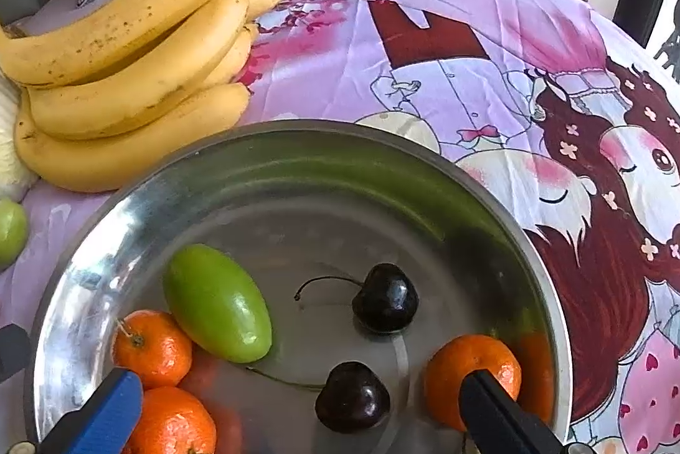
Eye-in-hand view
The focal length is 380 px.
**The green fruit at [212, 295] or the cartoon-print cloth, farther from camera?**
The cartoon-print cloth.

**how wide would u say the green fruit at [212, 295] is**
4 cm.

**Need the green fruit at [212, 295]'s length.**
6 cm.

